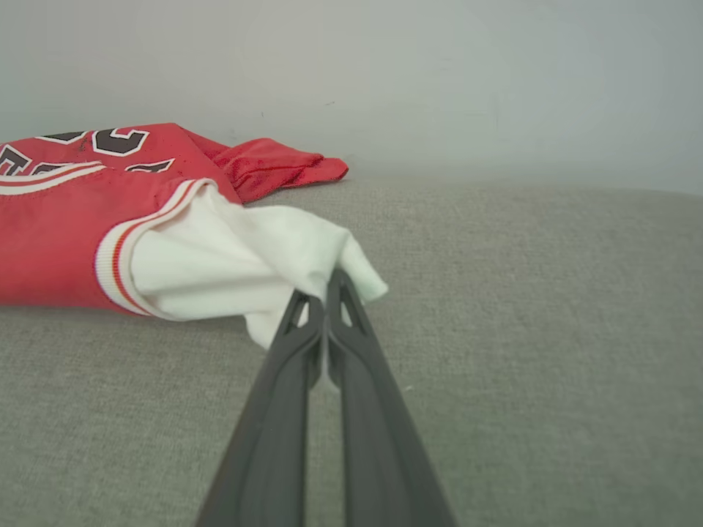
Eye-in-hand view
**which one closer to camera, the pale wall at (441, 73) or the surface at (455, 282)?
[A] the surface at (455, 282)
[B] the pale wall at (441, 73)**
[A] the surface at (455, 282)

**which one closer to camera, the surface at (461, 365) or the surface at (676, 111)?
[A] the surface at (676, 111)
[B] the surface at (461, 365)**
[B] the surface at (461, 365)

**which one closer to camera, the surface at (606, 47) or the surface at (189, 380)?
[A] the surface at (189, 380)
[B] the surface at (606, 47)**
[A] the surface at (189, 380)

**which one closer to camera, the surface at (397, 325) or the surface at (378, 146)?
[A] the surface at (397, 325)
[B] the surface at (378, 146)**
[A] the surface at (397, 325)

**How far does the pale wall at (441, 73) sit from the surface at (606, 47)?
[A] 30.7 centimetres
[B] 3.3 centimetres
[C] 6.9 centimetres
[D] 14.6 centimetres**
[D] 14.6 centimetres

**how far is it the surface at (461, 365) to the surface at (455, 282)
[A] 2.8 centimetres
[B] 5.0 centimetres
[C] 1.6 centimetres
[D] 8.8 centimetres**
[B] 5.0 centimetres

